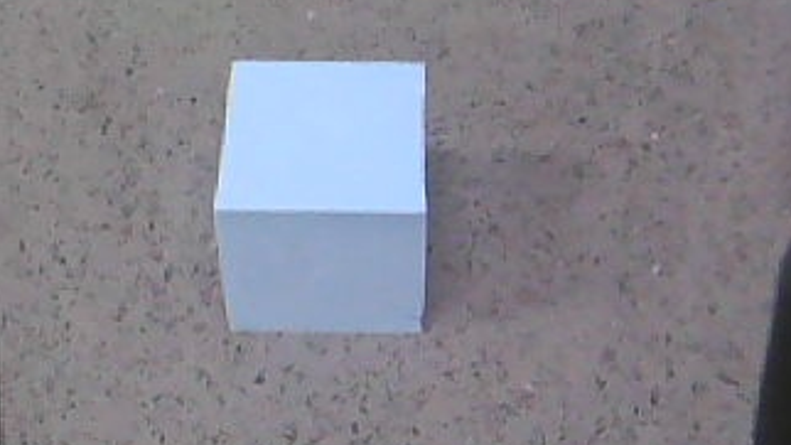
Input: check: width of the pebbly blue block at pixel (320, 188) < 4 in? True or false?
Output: true
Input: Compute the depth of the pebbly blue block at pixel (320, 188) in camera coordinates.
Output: From the lens, the pebbly blue block at pixel (320, 188) is about 33.6 cm away.
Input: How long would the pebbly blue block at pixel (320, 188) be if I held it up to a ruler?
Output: End to end, the pebbly blue block at pixel (320, 188) spans about 8.2 cm.
